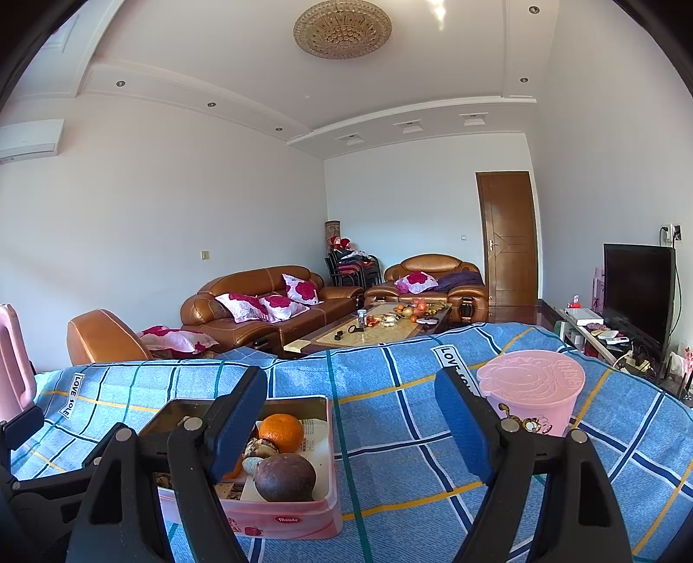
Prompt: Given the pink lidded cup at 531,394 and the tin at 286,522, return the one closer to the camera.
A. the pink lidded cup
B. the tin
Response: B

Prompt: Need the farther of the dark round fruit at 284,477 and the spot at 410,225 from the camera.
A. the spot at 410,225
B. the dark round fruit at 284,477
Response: A

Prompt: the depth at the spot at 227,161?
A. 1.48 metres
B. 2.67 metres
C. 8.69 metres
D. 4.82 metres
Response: B

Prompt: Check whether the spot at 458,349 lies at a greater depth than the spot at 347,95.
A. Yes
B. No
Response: B

